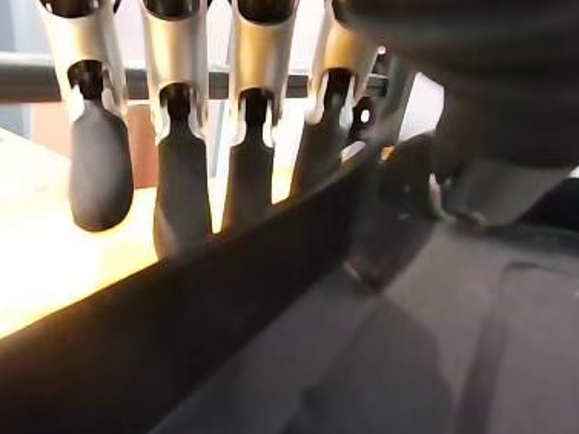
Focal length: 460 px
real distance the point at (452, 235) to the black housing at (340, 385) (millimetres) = 93
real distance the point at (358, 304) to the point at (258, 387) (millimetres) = 48
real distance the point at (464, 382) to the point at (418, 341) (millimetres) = 17
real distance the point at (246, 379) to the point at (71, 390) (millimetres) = 50
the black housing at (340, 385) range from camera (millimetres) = 120
